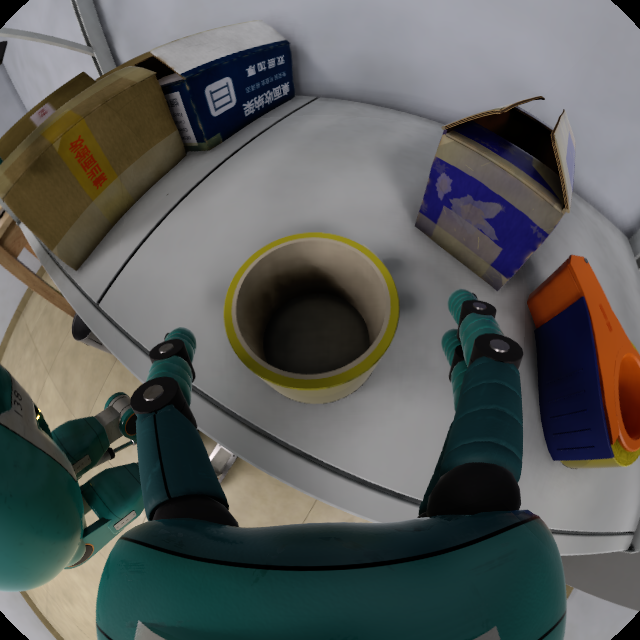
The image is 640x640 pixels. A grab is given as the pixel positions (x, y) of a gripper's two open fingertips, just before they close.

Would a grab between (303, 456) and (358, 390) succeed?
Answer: No

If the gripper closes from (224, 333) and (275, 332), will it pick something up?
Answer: Yes

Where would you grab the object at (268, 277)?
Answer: [[224, 337], [273, 329]]

